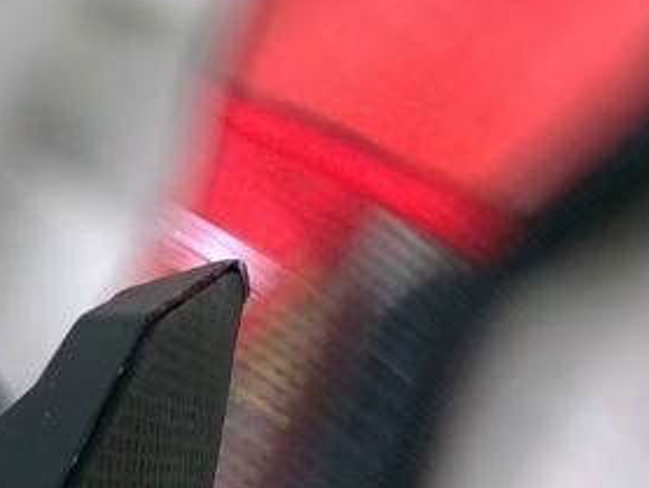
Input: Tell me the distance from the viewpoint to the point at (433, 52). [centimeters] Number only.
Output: 20.2
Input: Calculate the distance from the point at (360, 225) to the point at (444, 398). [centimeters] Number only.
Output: 4.1
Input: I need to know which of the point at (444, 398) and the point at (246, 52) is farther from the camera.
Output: point at (246, 52)
